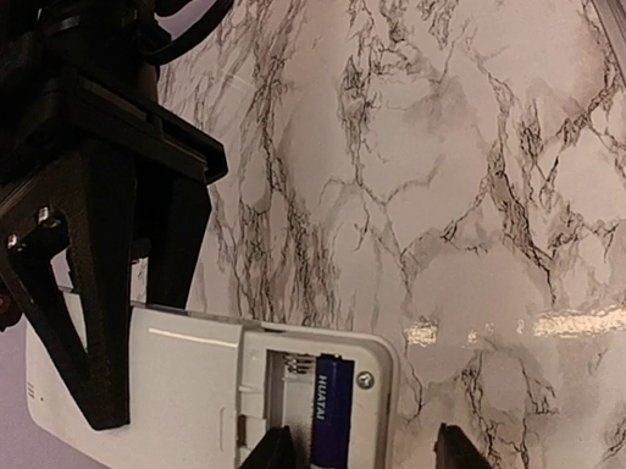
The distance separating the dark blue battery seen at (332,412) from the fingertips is 0.7in.
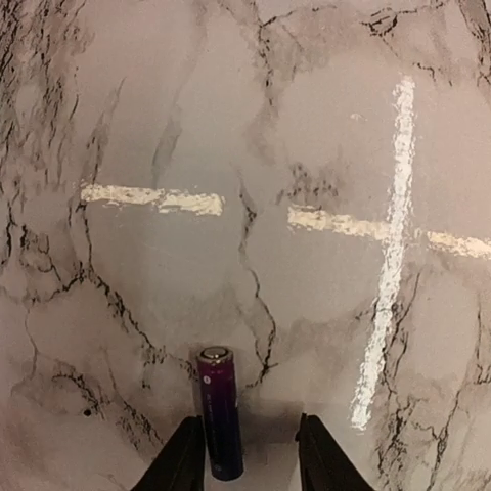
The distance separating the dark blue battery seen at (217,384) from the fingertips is 0.8in.
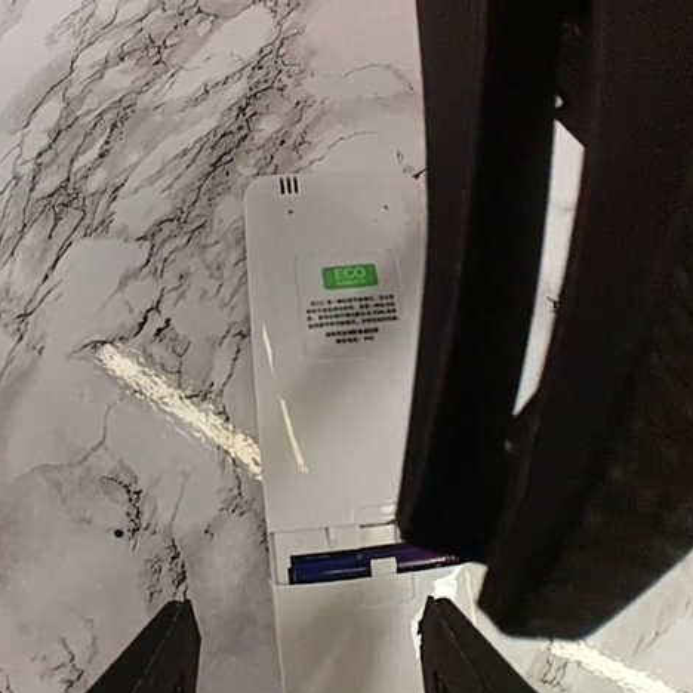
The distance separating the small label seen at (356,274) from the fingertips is 3.5in.
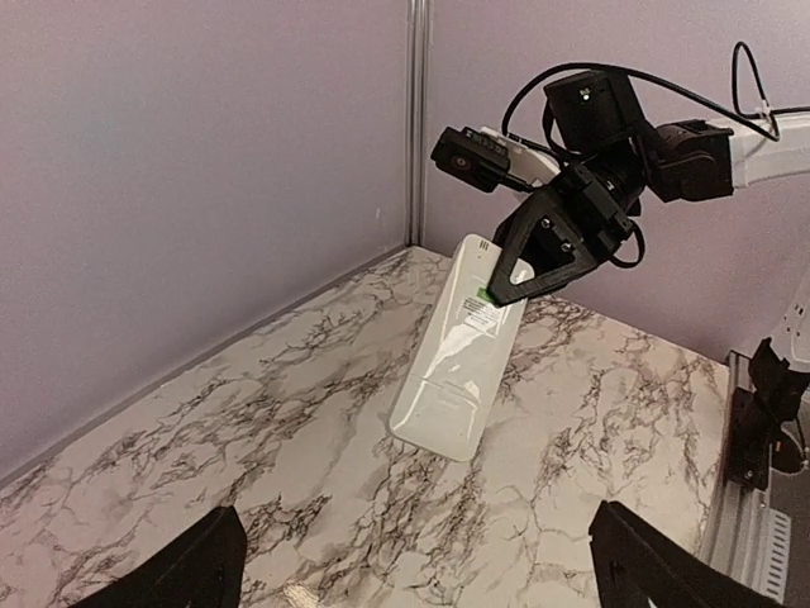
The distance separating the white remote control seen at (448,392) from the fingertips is 5.8in.
